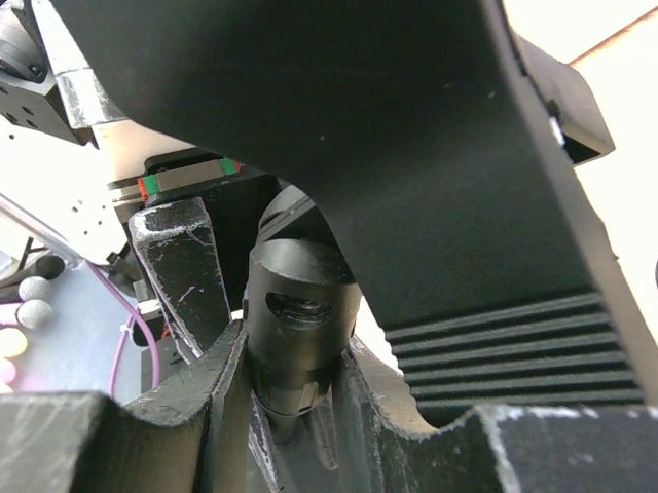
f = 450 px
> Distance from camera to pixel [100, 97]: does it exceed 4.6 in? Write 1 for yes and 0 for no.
0
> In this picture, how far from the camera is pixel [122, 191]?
Approx. 5.0 in
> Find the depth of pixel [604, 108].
Approx. 19.2 in
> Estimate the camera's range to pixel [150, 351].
Approx. 23.0 in
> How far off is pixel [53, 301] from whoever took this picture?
Approx. 30.6 in
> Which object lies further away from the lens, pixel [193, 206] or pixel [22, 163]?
Pixel [22, 163]
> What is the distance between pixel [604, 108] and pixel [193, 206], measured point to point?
Approx. 20.0 in
